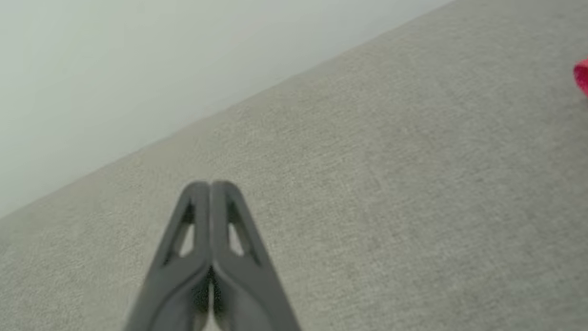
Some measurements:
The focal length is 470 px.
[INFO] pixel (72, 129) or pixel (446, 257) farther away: Pixel (72, 129).
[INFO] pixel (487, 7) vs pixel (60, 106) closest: Pixel (487, 7).
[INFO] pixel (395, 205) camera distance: 0.270 m.
